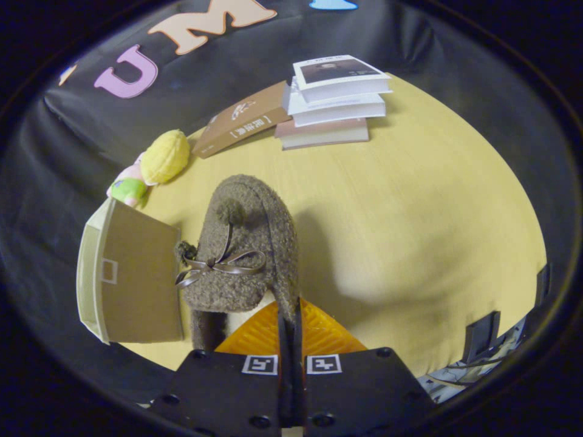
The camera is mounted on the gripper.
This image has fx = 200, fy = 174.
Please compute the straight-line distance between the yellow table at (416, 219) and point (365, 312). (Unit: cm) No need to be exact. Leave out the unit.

16

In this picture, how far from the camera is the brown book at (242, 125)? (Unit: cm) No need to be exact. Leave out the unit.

37

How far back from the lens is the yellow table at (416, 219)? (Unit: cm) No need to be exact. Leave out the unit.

23

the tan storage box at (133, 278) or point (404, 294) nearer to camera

point (404, 294)

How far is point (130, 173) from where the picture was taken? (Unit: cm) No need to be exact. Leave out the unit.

48

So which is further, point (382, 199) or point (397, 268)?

point (382, 199)

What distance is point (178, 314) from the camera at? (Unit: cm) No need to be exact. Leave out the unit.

29

